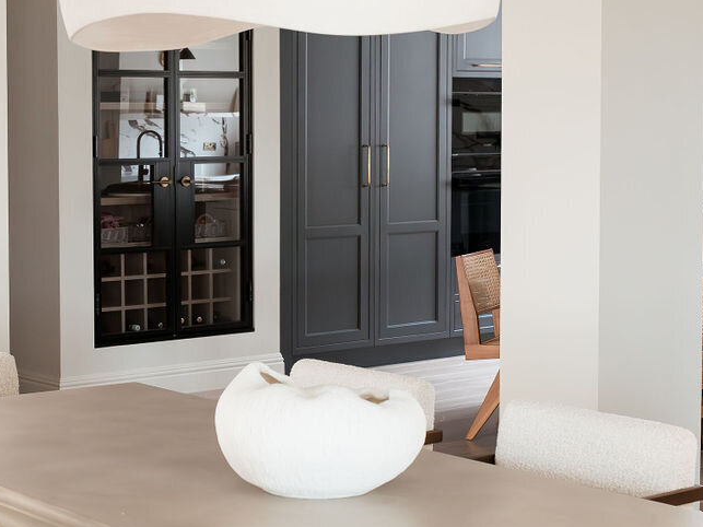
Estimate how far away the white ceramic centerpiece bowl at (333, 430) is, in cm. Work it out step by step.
Edge pixels: (215, 412), (425, 446)
Actual size ≈ 35.3 cm
Size in the image = √((425 − 215)² + (446 − 412)²) = 213 px
Focal length ≈ 1490 px
Depth = focal length × actual size ÷ size in the image = 1490 × 35.3 ÷ 213 = 246.9 cm
